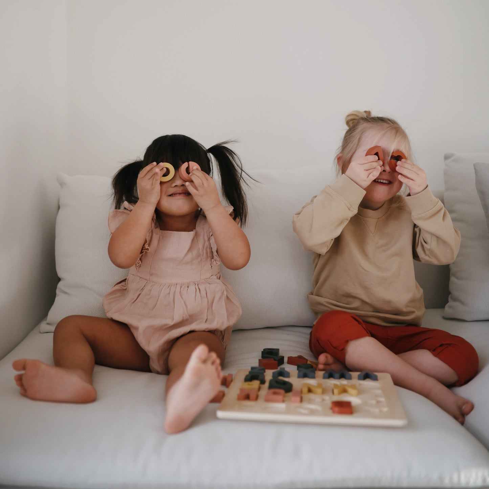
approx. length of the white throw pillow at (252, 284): 0.6 metres
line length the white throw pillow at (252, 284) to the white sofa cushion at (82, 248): 0.4 metres
